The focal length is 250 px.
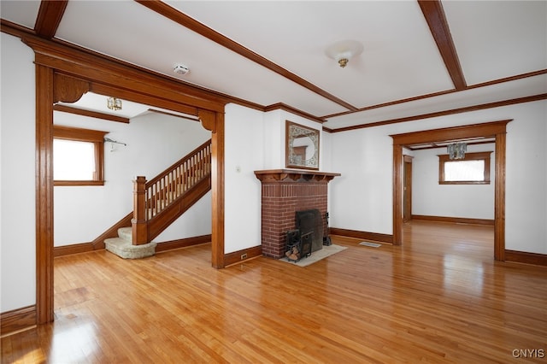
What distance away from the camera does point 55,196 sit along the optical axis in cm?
450

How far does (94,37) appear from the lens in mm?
2312

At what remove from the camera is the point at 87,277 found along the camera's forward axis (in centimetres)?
349

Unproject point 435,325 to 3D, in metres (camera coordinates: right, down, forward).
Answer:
(1.47, 1.30, 2.30)

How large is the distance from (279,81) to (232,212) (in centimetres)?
211

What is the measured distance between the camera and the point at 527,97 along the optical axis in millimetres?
4070

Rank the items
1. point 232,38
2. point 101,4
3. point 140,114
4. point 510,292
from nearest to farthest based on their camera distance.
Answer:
point 101,4 → point 232,38 → point 510,292 → point 140,114

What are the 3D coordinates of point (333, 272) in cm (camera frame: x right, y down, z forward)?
(88, 132, 371)

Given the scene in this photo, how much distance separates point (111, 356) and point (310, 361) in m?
1.48

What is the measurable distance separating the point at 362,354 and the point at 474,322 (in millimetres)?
1260

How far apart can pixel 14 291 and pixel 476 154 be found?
1066cm

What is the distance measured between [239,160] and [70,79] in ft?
7.67

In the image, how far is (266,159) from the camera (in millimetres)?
4645

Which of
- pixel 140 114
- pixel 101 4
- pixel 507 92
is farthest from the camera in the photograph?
pixel 140 114

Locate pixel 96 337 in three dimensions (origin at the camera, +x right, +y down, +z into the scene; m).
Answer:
(-1.49, 1.31, 2.13)

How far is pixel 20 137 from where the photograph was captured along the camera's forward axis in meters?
2.22

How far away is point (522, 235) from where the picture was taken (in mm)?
4145

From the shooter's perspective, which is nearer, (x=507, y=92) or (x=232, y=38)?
(x=232, y=38)

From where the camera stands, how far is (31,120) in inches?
89.4

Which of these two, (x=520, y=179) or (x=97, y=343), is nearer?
(x=97, y=343)

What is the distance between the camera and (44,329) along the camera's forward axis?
2.24 m

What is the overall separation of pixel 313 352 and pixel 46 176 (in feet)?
9.17
